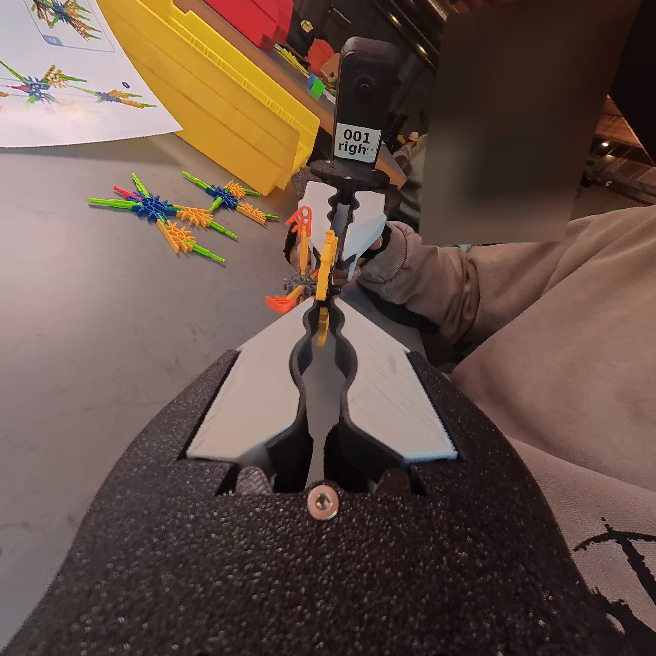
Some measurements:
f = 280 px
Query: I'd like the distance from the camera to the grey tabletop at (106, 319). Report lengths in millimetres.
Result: 173 mm
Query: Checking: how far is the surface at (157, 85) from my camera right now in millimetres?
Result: 335 mm
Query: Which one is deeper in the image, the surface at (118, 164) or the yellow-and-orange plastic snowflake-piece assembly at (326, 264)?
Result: The surface at (118, 164)
